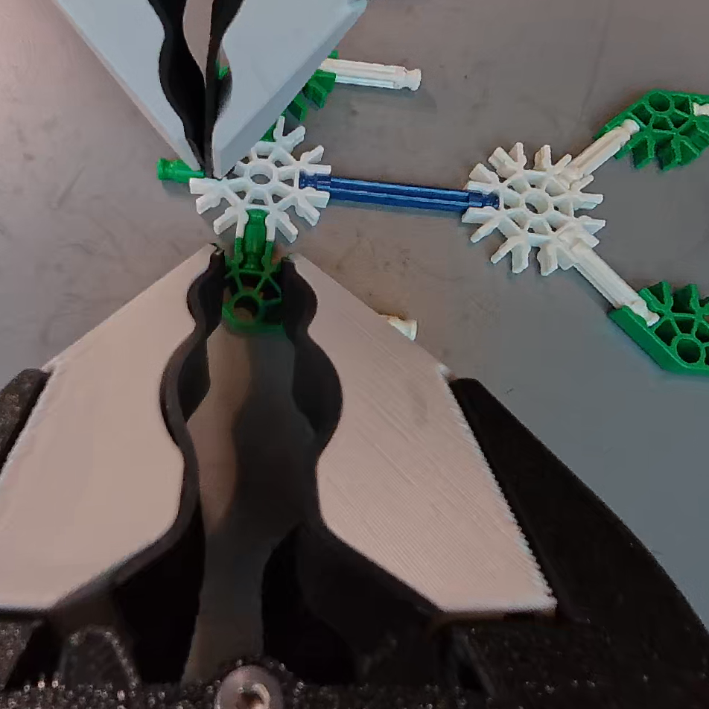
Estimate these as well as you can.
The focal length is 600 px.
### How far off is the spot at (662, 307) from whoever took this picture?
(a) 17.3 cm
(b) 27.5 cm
(a) 17.3 cm

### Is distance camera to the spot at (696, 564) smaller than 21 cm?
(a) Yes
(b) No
(a) Yes

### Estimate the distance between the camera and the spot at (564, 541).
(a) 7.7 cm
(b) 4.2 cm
(a) 7.7 cm

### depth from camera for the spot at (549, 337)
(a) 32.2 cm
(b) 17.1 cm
(b) 17.1 cm

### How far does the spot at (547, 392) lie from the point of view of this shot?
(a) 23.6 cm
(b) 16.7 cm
(b) 16.7 cm

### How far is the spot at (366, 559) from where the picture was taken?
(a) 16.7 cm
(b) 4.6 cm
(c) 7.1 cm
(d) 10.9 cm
(c) 7.1 cm

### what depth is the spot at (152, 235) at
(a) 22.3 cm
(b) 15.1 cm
(b) 15.1 cm

